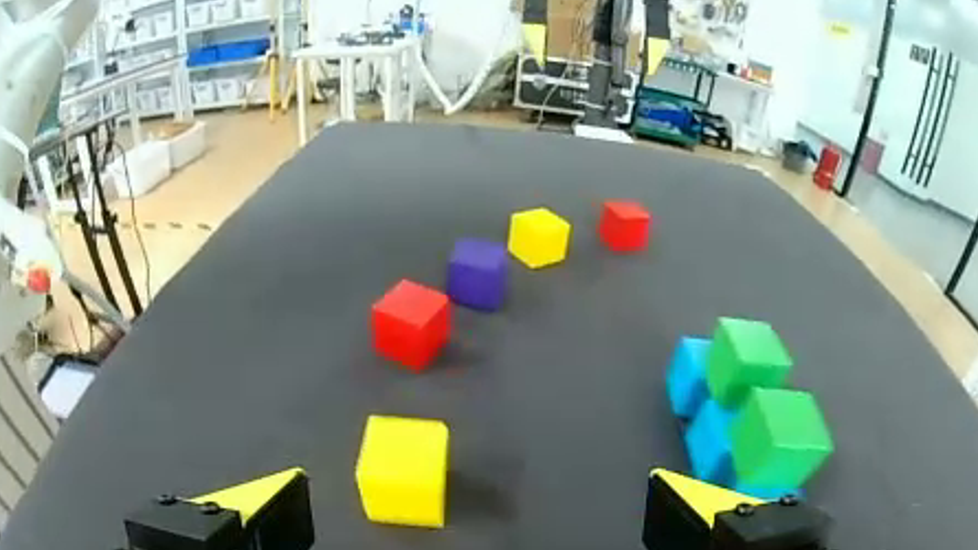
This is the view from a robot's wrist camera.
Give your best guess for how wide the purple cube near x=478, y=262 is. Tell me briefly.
34 millimeters, roughly.
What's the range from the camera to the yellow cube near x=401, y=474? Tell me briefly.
Estimated at 154 millimeters.
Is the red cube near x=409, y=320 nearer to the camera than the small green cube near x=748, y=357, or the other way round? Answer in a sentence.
Pretty sure it's the small green cube.
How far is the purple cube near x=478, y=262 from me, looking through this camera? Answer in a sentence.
It's 272 millimeters away.
